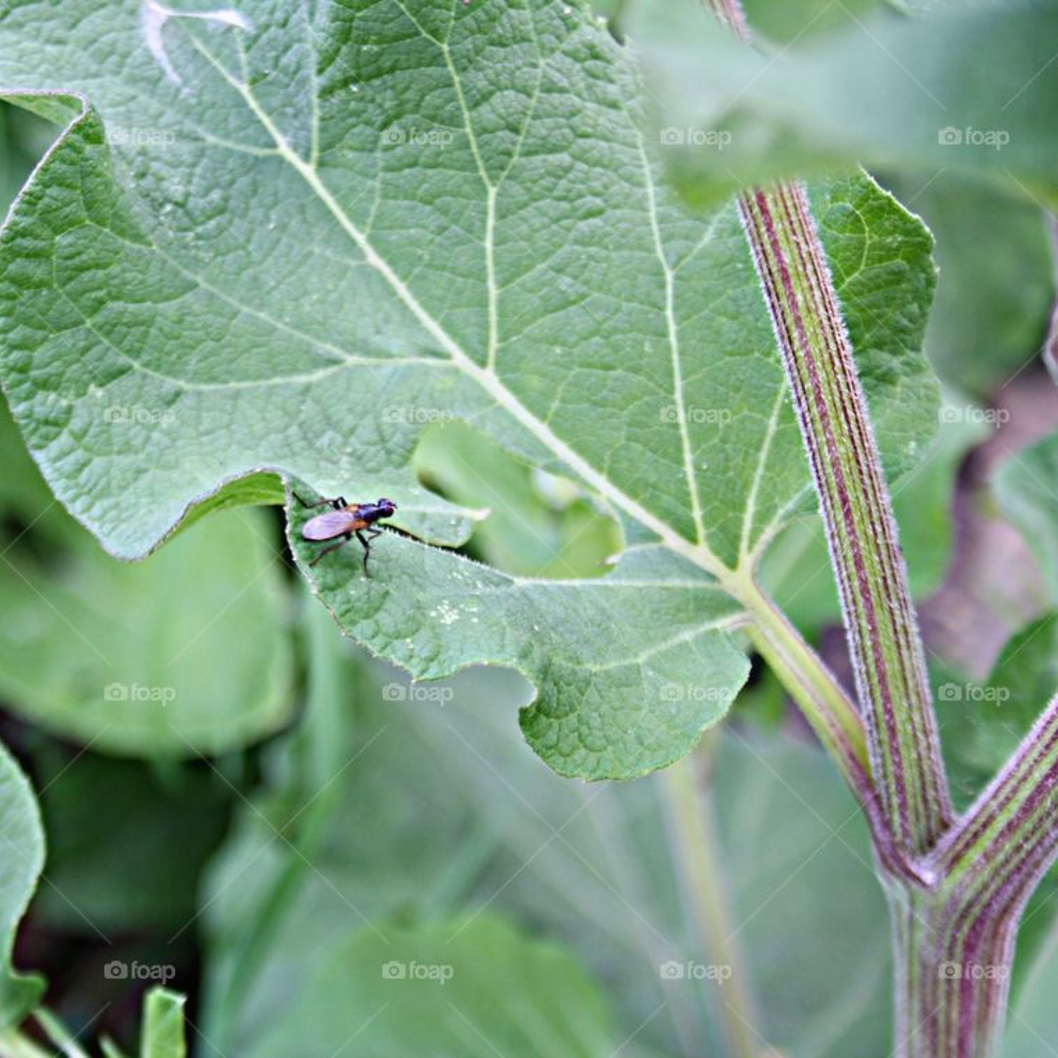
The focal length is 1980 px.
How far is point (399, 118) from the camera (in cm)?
18.9
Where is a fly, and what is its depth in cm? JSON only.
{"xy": [345, 524], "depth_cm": 18.5}
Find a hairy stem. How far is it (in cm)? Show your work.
Pixel: (855, 517)
Endpoints: (777, 189), (928, 845)
Span in pixels = sqrt((928 - 777)**2 + (845 - 189)**2) = 673 px
Real span ~ 6.0 cm
Distance = focal length * real span / span in pixels = 1980 * 6.0 / 673 = 17.7 cm
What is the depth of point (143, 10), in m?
0.19
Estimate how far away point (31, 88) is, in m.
0.19
